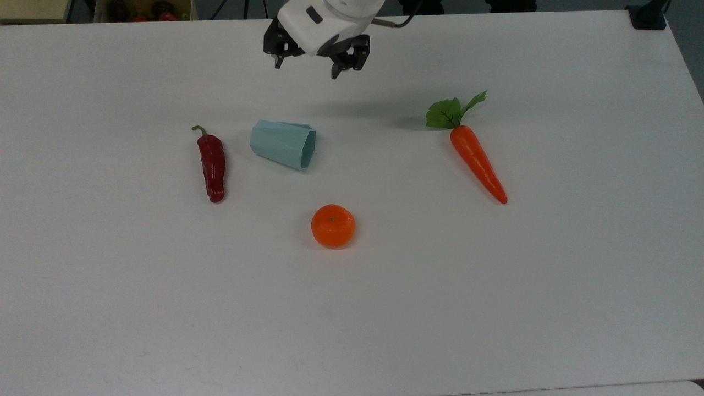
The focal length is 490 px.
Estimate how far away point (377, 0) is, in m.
0.569
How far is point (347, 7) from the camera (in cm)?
56.9
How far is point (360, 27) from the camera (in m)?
0.614
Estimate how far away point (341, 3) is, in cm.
56.6
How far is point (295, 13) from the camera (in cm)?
57.8
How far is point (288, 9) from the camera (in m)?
0.578
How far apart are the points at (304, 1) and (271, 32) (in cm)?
12.9
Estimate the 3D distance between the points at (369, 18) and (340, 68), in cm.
17.1
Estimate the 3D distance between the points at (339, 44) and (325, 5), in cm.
7.8
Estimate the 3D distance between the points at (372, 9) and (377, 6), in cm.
0.9
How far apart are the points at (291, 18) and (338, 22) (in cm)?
5.5
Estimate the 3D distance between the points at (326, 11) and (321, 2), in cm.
1.3
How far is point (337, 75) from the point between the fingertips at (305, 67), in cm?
5.3
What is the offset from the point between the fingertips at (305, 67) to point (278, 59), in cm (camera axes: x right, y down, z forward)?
-3.7, -0.1, -4.5
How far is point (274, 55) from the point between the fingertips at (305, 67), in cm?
6.1
